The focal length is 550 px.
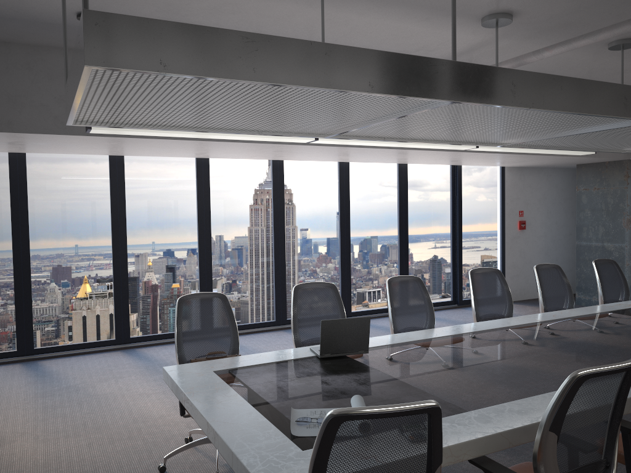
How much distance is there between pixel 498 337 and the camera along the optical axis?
4.35 meters

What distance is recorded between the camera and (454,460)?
2387 millimetres

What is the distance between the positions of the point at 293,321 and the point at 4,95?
3291mm

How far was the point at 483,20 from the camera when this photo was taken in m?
4.49

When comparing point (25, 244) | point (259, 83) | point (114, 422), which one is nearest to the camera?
point (259, 83)

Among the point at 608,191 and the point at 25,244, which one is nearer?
the point at 25,244

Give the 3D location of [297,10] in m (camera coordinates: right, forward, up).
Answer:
(-0.14, 4.26, 1.77)

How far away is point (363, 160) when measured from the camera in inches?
326

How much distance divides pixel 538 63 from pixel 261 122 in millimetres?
4033

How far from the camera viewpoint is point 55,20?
438 cm

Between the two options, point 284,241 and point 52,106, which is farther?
point 284,241

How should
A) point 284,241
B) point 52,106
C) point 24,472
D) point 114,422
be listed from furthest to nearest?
point 284,241, point 52,106, point 114,422, point 24,472

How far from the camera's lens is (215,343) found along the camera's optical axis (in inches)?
162

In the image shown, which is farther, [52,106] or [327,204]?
[327,204]

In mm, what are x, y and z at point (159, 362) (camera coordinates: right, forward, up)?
(-1870, 6569, -1515)

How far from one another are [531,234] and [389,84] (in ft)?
29.6

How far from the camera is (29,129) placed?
5.01 metres

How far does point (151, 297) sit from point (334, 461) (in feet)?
19.8

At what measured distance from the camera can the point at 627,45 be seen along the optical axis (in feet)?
17.1

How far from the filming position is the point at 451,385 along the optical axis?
126 inches

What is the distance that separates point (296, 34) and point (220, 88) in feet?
9.02

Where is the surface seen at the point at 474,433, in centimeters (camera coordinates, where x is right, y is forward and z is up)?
(73, 250, -90)

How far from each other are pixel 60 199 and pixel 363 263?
4.62 m
